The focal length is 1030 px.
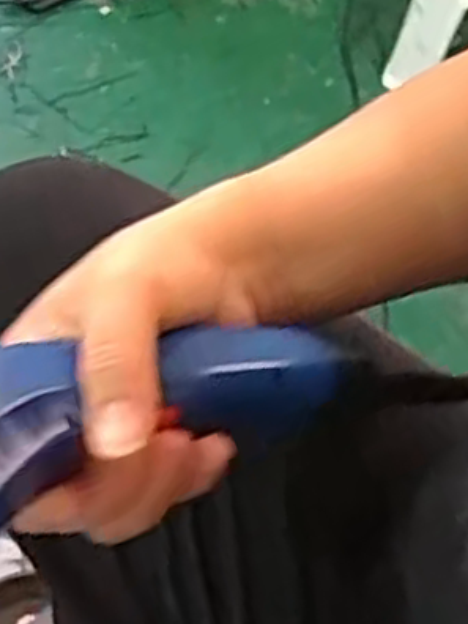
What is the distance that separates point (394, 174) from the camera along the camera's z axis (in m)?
0.397

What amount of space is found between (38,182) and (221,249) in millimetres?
167

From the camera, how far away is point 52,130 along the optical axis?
114.4cm

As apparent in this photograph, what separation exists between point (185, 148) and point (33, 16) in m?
0.306

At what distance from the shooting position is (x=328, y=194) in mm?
394

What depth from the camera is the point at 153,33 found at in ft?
4.149

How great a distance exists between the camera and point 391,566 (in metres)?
0.383

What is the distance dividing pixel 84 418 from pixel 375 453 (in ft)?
0.449

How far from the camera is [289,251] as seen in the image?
1.268ft

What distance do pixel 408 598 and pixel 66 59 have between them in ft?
3.175

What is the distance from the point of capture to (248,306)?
384 mm

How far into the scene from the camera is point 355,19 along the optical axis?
4.286 ft

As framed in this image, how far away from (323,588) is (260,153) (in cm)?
81.3

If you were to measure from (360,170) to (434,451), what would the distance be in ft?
0.352

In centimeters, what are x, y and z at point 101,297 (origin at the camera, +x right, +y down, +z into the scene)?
(-4.2, -0.5, 32.8)

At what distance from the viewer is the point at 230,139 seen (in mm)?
1163

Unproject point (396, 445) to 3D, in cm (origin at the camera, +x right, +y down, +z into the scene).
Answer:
(5.9, 4.8, 40.5)

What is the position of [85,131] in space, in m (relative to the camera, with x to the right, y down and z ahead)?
(-0.168, -0.205, 1.147)
